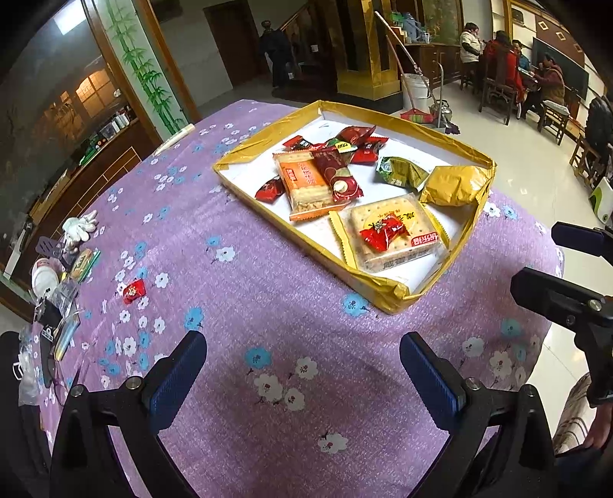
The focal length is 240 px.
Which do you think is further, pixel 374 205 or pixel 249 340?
pixel 374 205

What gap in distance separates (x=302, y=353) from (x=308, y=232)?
0.409ft

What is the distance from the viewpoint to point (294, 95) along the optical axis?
2406mm

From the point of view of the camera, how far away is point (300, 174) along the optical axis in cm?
26.3

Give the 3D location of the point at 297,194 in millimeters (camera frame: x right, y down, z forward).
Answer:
(-6, -75, 244)

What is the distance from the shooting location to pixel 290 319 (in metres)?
0.205

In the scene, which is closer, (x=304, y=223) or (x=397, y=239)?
(x=397, y=239)

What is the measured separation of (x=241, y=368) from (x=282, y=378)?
0.131 feet

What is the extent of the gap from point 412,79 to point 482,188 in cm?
228.3

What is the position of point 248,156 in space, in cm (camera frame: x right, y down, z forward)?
(-8.5, -17.0, 33.7)

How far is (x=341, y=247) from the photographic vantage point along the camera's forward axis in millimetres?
229

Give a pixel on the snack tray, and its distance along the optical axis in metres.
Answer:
(387,302), 0.169 metres

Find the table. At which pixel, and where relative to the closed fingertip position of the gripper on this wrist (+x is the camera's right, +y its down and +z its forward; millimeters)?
[238,299], offset (-65, 1, 98)

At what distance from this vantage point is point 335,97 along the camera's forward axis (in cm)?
201.5

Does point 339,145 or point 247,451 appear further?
point 339,145

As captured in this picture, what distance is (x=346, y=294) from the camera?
20.7 centimetres

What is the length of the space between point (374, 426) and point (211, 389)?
14.5 centimetres

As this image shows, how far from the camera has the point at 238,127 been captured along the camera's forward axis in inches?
18.32

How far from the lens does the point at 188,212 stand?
321 millimetres
